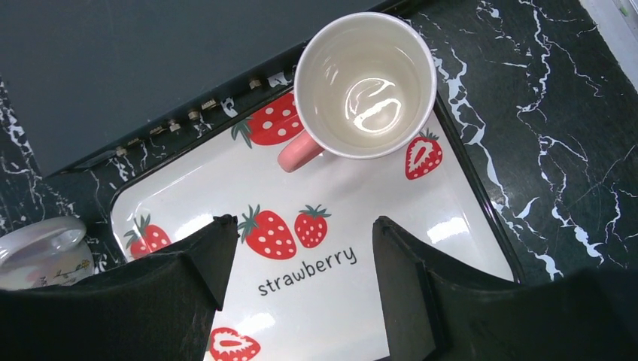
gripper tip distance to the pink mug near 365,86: 17.3 centimetres.
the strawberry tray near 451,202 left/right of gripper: Right.
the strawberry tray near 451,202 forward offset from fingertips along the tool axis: 8.5 centimetres.
